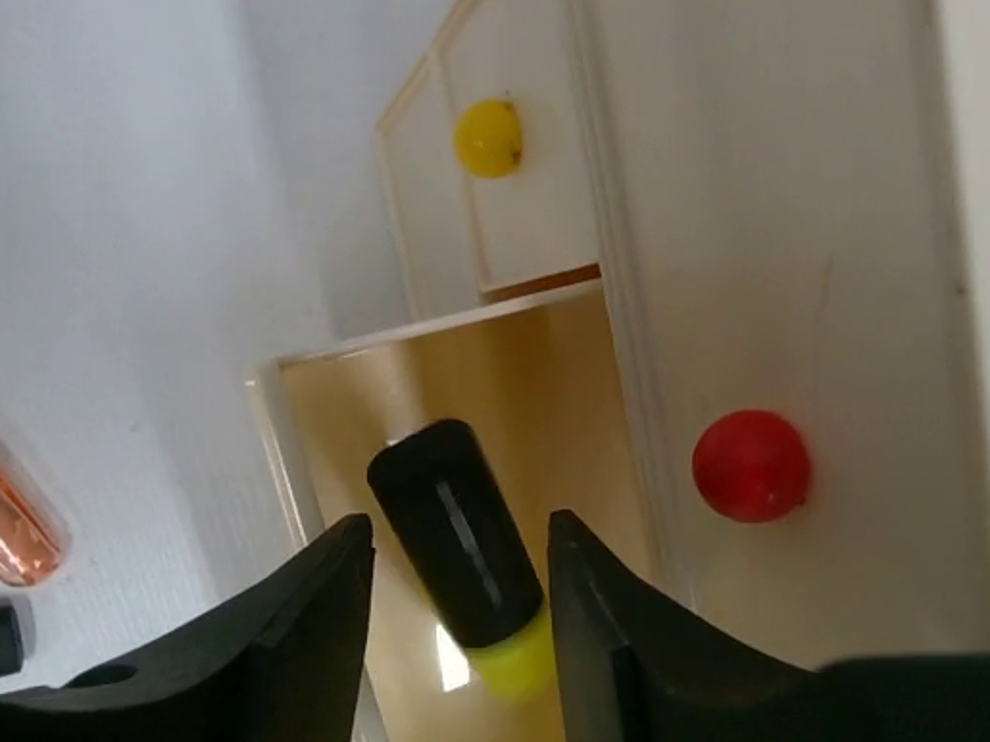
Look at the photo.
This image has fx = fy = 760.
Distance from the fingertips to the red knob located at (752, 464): 5.7 centimeters.
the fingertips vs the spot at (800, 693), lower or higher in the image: Higher.
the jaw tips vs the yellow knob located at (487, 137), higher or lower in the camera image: Lower.
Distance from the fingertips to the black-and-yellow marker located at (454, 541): 2.0 centimeters.
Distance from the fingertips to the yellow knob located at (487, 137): 9.9 centimeters.
